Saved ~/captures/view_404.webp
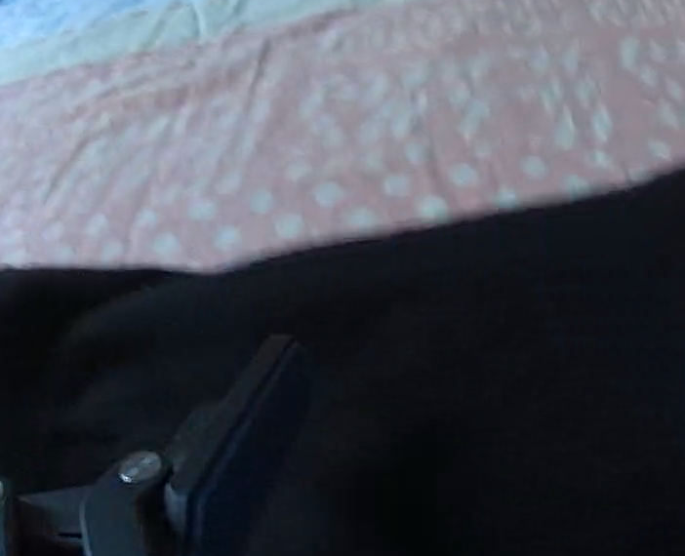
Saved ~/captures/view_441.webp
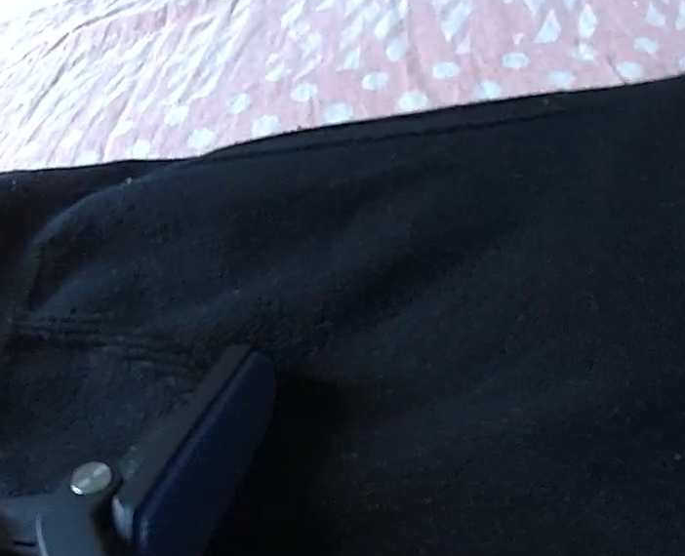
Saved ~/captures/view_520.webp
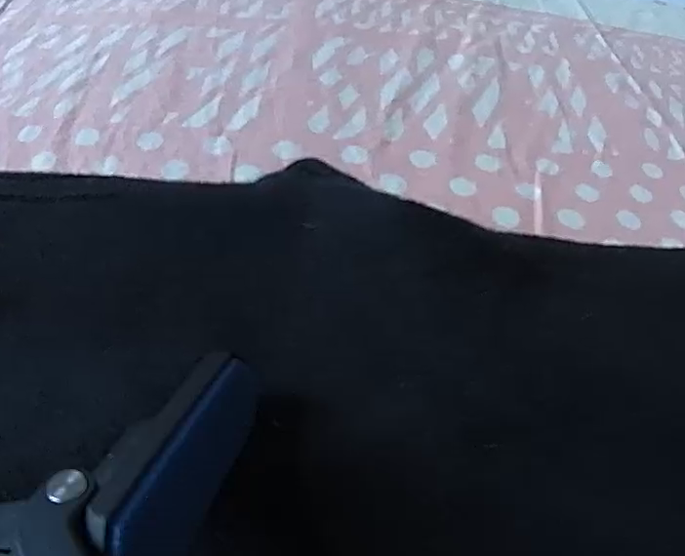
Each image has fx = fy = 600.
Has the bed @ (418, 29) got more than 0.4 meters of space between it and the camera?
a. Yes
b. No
b
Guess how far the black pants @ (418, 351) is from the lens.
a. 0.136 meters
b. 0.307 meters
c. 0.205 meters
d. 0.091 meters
a
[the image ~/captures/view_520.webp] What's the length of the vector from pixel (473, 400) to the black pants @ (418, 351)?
0.017 meters.
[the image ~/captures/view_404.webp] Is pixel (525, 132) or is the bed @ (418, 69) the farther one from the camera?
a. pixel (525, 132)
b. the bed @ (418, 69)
b
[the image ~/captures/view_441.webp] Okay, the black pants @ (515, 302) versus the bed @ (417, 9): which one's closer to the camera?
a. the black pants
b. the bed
a
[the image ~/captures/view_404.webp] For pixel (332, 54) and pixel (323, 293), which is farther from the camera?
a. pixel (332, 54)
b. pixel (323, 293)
a
